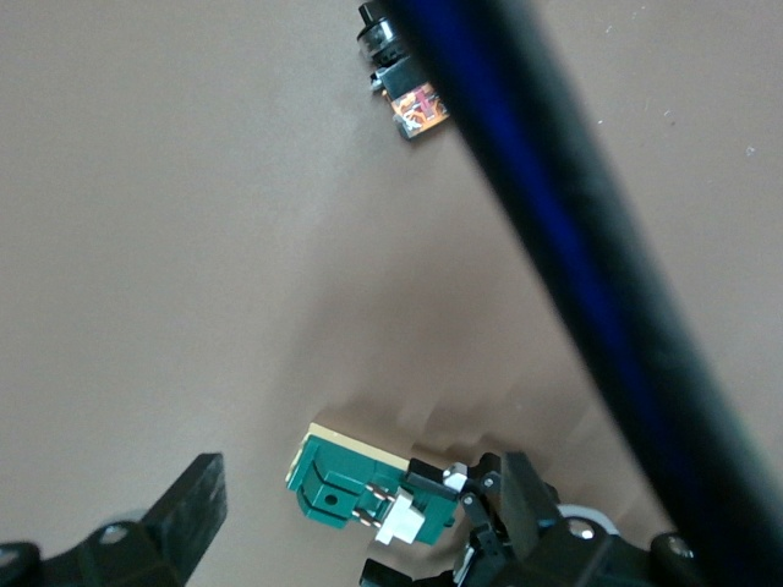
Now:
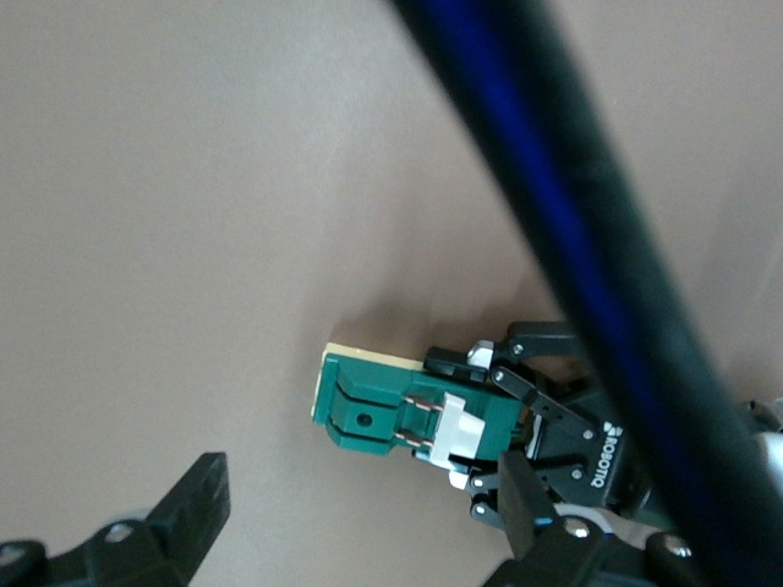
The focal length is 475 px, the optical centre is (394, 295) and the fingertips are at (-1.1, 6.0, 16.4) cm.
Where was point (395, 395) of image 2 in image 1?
[361, 485]
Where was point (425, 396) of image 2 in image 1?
[381, 486]
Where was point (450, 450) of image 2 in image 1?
[394, 534]
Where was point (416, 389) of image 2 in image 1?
[377, 479]
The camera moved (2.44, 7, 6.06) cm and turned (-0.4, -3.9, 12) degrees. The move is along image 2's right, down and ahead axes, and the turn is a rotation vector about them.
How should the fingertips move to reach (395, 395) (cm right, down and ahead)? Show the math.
Match in image 1: (361, 485)
Lens distortion: small
Corrected for the turn = (361, 485) rotated by (0.4, 3.9, -12) degrees = (433, 481)
Disparity in y = 481 - 395 = 86 px
Pixels from centre = 481 - 295 = 186 px
Depth = (focal length · move down - pixels from centre · move ahead) / disparity = (475 · 7 - 186 · 6.06) / 86 = (3325 - 1127.16) / 86 = 2197.84 / 86 = 25.6 cm
Right of the camera = (x - centre x) · depth / focal length = (395 - 394) · 25.6 / 475 = 0.1 cm
Down from the camera = (y - centre y) · depth / focal length = (395 - 295) · 25.6 / 475 = 5.4 cm
From the fingertips = (right, down, depth) - fingertips = (0.1, 5.4, 25.6) - (-1.1, 6.0, 16.4) = (1.2, -0.6, 9.2) cm
Would closing now pinch that exact spot? no
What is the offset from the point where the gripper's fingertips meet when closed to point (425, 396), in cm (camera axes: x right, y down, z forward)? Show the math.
Match in image 1: (381, 486)
Lens distortion: small
Corrected for the turn = (381, 486) rotated by (0.4, 3.9, -12) degrees = (453, 478)
Disparity in y = 478 - 396 = 82 px
Pixels from centre = 478 - 295 = 183 px
Depth = (focal length · move down - pixels from centre · move ahead) / disparity = (475 · 7 - 183 · 6.06) / 82 = (3325 - 1108.98) / 82 = 2216.02 / 82 = 27.0 cm
Right of the camera = (x - centre x) · depth / focal length = (425 - 394) · 27.0 / 475 = 1.8 cm
Down from the camera = (y - centre y) · depth / focal length = (396 - 295) · 27.0 / 475 = 5.7 cm
From the fingertips = (right, down, depth) - fingertips = (1.8, 5.7, 27.0) - (-1.1, 6.0, 16.4) = (2.9, -0.3, 10.6) cm
Would closing now pinch that exact spot? no
